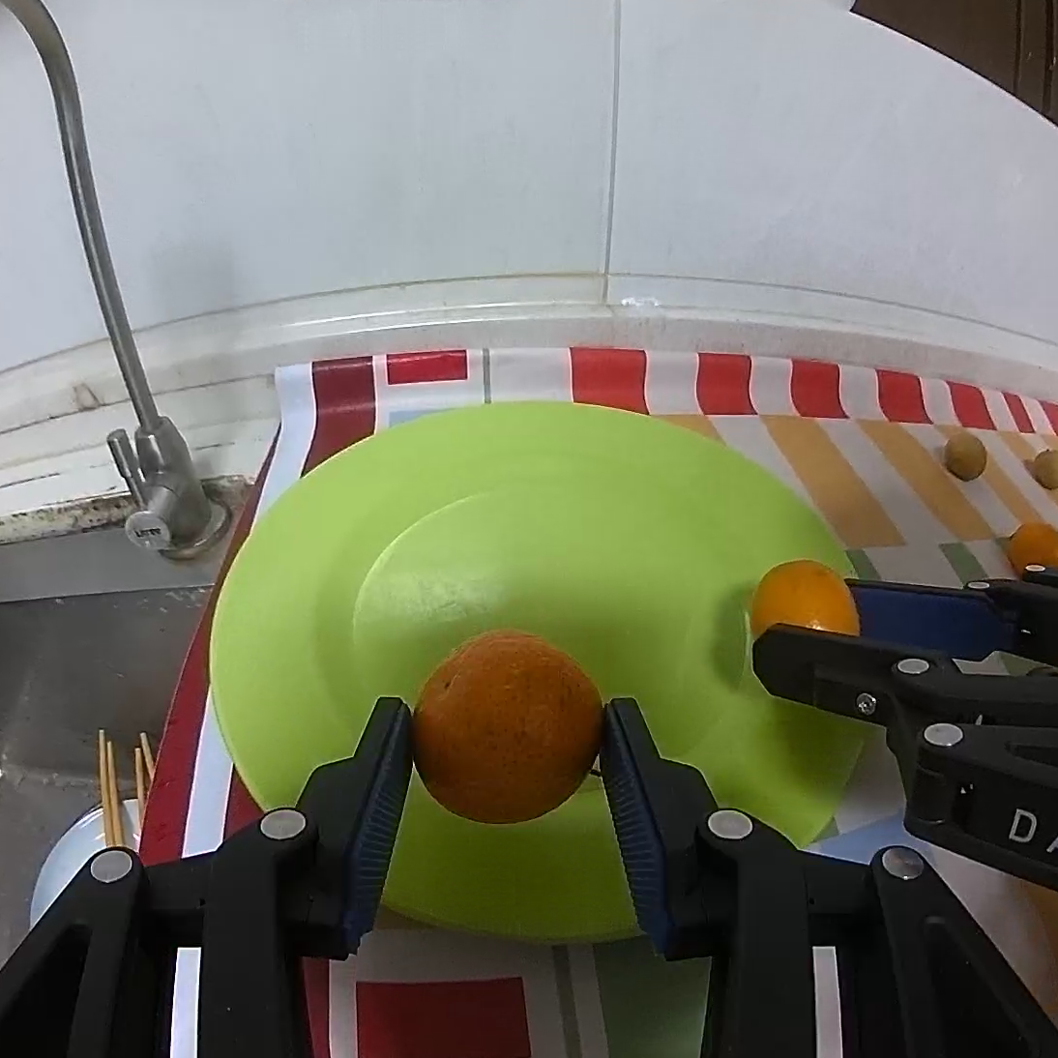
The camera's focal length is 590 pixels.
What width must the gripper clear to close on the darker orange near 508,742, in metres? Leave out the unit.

0.036

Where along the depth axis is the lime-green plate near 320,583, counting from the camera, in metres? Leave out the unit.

0.198

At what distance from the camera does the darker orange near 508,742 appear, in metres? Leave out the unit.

0.101

